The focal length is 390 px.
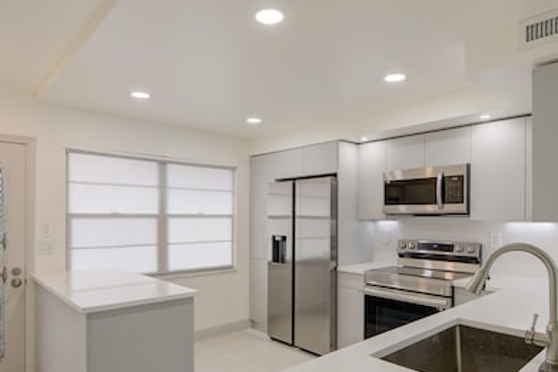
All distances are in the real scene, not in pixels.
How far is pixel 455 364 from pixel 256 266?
3149 mm

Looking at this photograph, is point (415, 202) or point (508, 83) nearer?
point (508, 83)

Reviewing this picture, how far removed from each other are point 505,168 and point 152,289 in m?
2.79

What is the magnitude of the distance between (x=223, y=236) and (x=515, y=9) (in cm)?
358

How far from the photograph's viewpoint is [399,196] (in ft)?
12.0

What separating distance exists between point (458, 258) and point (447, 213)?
463 millimetres

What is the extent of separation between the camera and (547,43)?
198 centimetres

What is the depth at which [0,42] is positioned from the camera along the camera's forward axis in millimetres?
2407

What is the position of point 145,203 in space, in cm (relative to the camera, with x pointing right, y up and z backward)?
(-142, -21, -407)

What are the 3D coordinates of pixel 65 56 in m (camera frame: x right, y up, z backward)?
(-1.41, 0.84, -2.61)

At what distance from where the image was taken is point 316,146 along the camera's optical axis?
13.3 ft

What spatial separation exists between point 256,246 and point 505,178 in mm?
2715

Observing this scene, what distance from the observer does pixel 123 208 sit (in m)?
3.91

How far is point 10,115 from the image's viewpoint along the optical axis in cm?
318

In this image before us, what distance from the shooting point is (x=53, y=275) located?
3124 mm

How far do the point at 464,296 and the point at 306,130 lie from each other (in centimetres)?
231

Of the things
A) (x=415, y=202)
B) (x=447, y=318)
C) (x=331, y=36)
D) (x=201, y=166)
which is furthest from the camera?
(x=201, y=166)

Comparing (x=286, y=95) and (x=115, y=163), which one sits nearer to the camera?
(x=286, y=95)

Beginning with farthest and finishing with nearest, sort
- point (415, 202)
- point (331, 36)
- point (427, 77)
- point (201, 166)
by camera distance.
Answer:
point (201, 166) → point (415, 202) → point (427, 77) → point (331, 36)

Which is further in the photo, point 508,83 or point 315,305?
point 315,305

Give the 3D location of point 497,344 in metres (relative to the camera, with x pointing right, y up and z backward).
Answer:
(0.94, -0.69, -1.61)

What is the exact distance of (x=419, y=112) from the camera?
3377mm

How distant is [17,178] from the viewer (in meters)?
3.17
